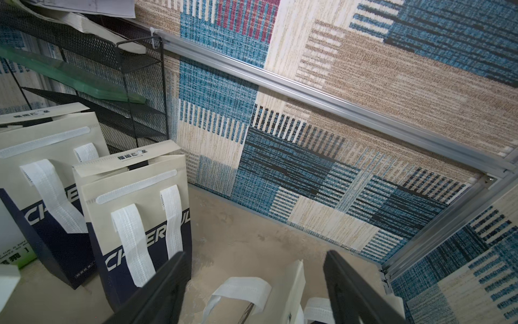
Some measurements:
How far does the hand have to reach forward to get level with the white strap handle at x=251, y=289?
63 millimetres.
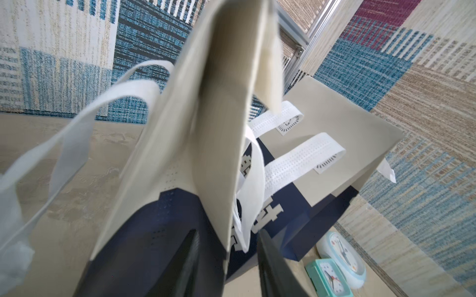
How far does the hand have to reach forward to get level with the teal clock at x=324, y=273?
115 millimetres.
